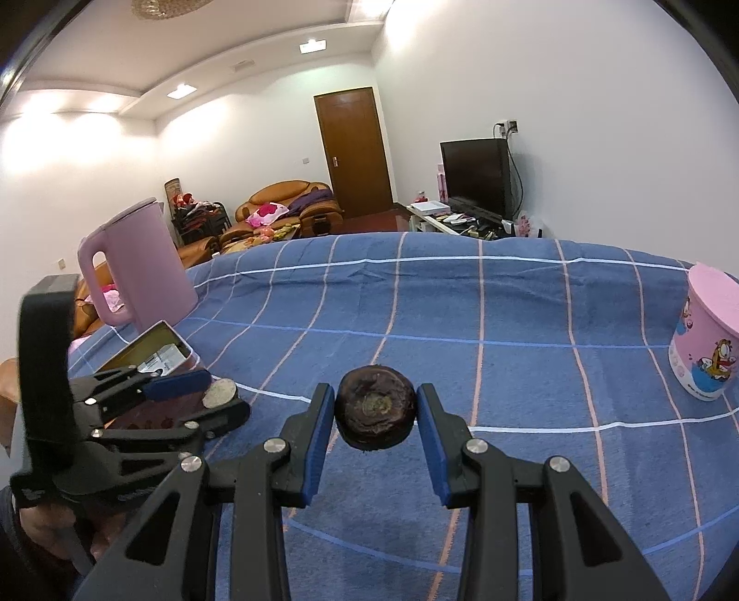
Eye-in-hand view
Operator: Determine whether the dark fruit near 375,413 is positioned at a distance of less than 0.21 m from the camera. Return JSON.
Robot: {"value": true}
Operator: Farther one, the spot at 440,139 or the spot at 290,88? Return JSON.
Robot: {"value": "spot at 290,88"}
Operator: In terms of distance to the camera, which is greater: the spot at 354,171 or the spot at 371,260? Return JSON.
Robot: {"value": "spot at 354,171"}
